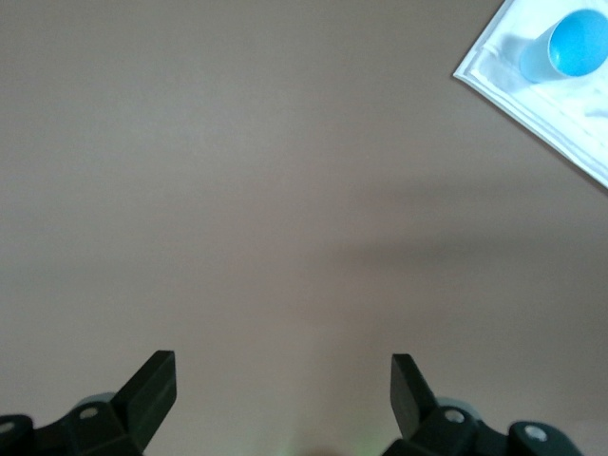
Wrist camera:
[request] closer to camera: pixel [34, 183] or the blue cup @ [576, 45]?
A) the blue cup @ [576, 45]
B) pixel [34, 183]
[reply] A
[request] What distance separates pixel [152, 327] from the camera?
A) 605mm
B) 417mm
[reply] A
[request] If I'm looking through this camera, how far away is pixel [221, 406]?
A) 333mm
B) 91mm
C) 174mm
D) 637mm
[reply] D
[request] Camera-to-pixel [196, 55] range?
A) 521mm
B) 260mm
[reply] A
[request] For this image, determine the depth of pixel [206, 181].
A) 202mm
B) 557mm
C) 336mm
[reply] B
